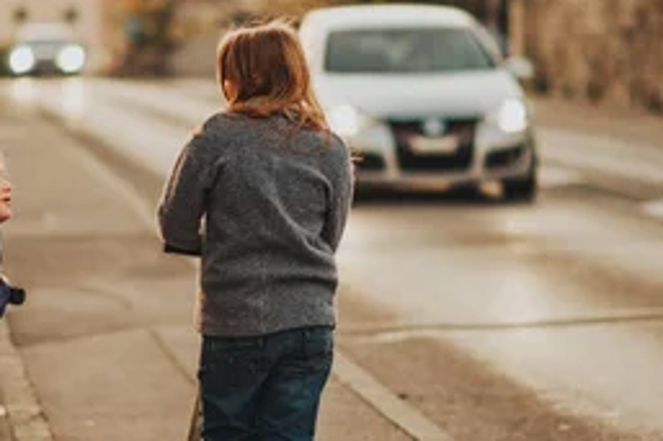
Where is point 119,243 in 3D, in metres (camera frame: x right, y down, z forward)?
(-1.50, 0.16, 16.90)

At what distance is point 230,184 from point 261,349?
0.42m

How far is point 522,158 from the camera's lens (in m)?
20.5

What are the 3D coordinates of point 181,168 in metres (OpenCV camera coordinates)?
(-0.37, -0.13, 5.92)

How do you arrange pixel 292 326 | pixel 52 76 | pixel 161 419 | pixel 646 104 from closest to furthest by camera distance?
pixel 292 326 < pixel 161 419 < pixel 646 104 < pixel 52 76

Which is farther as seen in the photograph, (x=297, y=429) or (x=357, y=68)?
(x=357, y=68)

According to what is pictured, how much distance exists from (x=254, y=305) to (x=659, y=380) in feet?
16.2

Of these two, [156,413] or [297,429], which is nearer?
[297,429]

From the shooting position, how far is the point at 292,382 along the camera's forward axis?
5.94 meters

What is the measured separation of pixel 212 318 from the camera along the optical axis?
5966 mm

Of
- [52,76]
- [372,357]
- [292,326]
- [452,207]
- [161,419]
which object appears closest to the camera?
[292,326]

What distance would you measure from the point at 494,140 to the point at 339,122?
132 cm

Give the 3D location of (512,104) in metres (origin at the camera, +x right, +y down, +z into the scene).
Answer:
(1.55, -1.00, 20.54)

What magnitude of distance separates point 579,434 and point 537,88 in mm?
43377

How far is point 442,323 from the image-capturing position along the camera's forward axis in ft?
41.0

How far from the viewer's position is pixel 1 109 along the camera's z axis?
3863 cm

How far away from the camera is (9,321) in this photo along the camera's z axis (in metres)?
12.7

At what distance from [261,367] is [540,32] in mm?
46173

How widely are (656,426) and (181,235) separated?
3849 millimetres

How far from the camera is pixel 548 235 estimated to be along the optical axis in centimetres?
1743

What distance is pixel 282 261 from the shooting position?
5929mm

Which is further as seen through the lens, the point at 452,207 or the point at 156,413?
the point at 452,207

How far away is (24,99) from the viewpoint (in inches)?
1703
